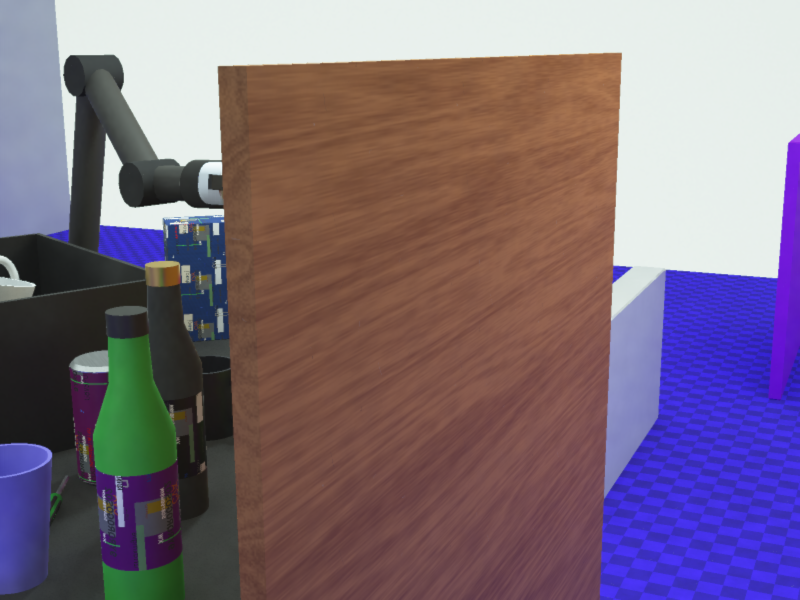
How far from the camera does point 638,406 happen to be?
2964 millimetres

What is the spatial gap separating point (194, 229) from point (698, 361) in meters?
2.701

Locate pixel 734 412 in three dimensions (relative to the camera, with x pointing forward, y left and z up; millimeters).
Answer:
(3307, -1028, -346)

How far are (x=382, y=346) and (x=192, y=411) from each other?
225 mm

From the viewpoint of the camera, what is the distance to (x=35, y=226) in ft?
21.040

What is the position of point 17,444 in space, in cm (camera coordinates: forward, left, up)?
(88.0, 31.3, -11.8)

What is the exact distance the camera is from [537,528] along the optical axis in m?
1.276

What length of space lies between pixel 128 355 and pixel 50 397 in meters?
0.394

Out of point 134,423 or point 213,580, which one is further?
point 213,580

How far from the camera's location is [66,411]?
3.731ft

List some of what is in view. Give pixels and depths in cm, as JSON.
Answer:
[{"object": "bottle", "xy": [137, 471], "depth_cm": 77.8}]

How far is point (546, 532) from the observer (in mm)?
1314

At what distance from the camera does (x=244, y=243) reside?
0.648 m

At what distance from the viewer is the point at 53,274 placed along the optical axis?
1.440 m

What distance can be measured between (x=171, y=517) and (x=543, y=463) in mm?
582

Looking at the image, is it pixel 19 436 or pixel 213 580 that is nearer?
pixel 213 580

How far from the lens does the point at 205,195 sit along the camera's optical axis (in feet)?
4.027

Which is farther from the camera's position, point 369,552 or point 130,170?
point 130,170
